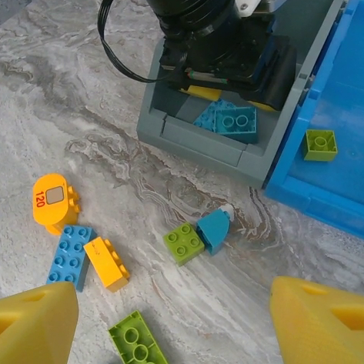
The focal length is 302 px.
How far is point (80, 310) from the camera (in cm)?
29.5
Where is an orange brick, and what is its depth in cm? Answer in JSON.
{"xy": [108, 263], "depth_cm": 28.5}
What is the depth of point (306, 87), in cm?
27.7
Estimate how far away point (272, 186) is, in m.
0.29
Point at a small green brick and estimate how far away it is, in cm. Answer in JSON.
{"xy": [184, 242], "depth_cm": 30.2}
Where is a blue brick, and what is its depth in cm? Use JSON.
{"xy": [71, 255], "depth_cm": 30.4}
